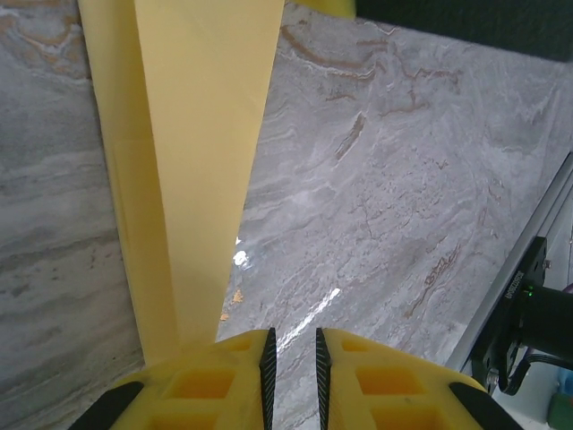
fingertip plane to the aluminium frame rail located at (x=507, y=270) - 8.5 in
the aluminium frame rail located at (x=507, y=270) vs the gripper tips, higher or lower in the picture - higher
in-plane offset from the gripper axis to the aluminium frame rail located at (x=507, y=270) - right by 8.1 in / down by 4.8 in
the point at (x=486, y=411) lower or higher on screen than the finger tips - lower
